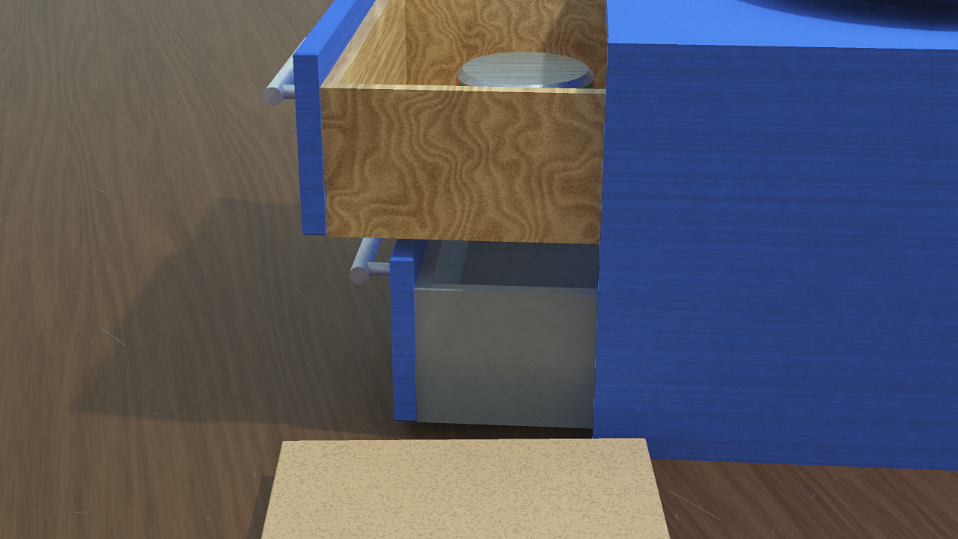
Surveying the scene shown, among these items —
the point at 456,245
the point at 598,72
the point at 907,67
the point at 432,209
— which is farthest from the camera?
the point at 598,72

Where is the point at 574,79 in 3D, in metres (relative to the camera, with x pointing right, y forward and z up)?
(0.057, 0.829, 0.113)

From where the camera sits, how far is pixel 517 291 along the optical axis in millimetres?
708

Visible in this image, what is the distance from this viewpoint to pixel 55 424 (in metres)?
0.755

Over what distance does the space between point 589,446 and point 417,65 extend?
1.147ft

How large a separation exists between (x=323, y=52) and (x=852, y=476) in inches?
13.41

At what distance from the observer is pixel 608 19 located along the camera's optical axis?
681 mm

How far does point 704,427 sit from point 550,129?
174 mm

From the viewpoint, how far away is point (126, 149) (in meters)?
1.185

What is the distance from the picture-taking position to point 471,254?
943 millimetres

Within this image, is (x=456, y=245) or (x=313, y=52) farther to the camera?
(x=456, y=245)

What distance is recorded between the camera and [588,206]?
2.248 ft

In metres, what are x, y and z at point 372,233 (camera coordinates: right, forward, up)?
(-0.054, 0.699, 0.018)

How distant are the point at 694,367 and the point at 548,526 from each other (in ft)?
0.411

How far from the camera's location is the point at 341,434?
2.445 ft

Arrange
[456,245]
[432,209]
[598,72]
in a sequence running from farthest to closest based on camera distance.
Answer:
[598,72] > [456,245] > [432,209]

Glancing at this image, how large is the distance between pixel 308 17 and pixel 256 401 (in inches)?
36.64

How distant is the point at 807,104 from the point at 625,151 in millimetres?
86

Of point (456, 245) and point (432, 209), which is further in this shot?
point (456, 245)

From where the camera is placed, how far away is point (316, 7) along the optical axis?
66.12 inches

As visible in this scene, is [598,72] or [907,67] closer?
[907,67]

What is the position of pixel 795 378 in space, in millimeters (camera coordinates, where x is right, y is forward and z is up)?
(159, 698, -55)

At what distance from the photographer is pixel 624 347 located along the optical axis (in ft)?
2.290
